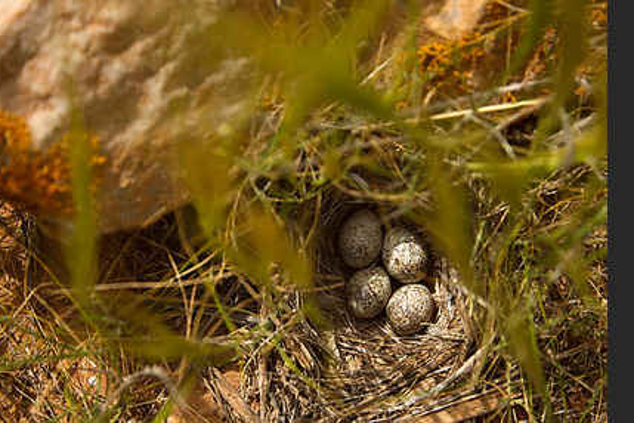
Q1. I need the width of the speckled egg at (359, 238). Roughly is fine.
A1. The speckled egg at (359, 238): about 15 mm.

Q2. How big is the speckled egg at (359, 238) along its longest side? Roughly is fine.
A2. That's around 21 mm.

Q3. Compute the depth of the speckled egg at (359, 238) in camera coordinates. Roughly is fine.
A3. Roughly 283 mm from the viewpoint.

